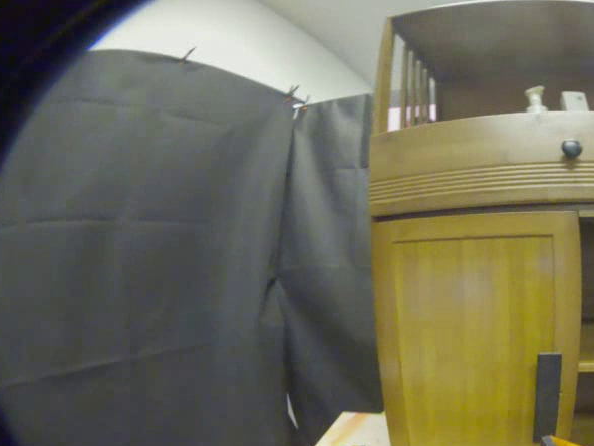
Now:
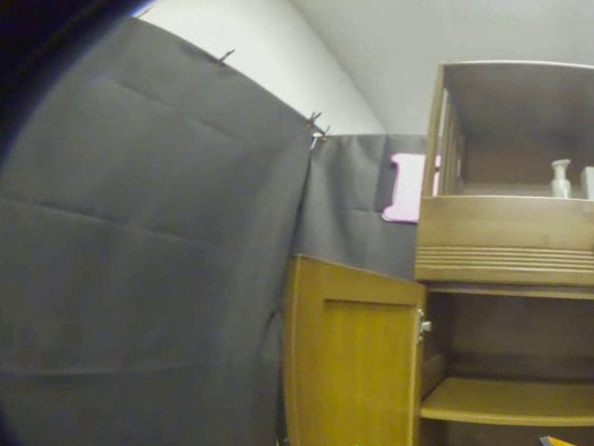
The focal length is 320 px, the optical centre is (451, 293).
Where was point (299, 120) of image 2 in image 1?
[276, 95]
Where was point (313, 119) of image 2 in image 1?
[291, 92]
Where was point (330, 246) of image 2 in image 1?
[321, 209]
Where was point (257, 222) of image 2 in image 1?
[245, 196]
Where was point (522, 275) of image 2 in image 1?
[482, 197]
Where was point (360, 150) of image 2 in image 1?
[341, 112]
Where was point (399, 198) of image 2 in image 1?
hidden
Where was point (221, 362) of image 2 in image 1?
[224, 335]
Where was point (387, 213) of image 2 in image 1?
hidden
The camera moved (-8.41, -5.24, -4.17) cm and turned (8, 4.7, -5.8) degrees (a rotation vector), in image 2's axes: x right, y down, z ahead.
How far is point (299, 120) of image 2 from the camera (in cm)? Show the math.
Same point in image 1: (276, 95)
Lens distortion: too large to triangulate
Depth by eye ≈ 107.7 cm
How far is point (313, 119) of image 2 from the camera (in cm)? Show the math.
Same point in image 1: (291, 92)
Lens distortion: too large to triangulate
Depth by eye ≈ 117.2 cm
